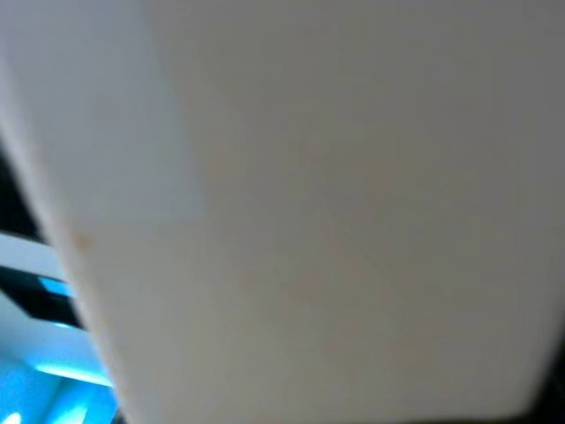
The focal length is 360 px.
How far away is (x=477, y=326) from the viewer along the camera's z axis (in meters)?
0.05

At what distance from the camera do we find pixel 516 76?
1.24 inches

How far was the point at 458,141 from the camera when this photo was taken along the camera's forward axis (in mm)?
35

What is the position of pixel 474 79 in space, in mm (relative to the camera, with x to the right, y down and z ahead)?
(17, -11, 32)

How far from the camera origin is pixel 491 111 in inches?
1.31

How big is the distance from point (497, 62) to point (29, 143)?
1.92 inches

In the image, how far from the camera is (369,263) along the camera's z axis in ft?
0.14

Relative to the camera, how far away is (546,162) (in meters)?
0.04

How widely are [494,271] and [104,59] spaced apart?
0.05m

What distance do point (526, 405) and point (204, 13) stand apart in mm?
68

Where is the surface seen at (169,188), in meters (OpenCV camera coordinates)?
(-0.012, -0.002, 0.039)

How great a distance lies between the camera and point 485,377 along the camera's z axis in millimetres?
52

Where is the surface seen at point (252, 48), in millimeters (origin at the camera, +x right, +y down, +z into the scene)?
(-3, -14, 32)

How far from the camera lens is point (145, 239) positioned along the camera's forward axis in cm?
4.3

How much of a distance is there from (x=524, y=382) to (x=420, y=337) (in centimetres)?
1.8

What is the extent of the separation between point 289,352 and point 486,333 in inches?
1.05

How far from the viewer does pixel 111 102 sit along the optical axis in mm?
35

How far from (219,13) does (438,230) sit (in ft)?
0.10
